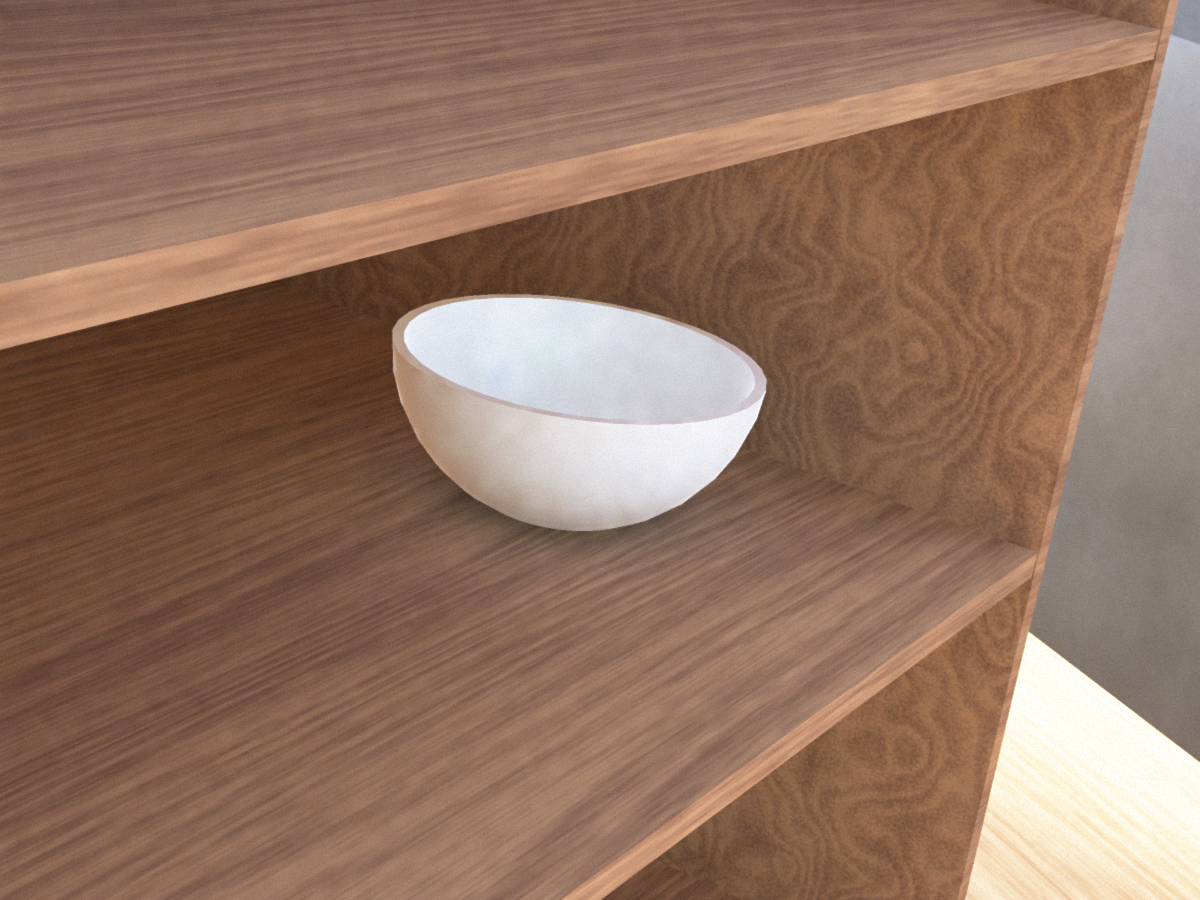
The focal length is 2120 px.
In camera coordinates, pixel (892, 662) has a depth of 0.487 meters.
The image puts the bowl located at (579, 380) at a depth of 0.575 meters.
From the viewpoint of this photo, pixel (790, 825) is 0.621 meters away.
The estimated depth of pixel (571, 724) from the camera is 0.435 meters.
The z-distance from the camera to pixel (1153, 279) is 0.983 meters.
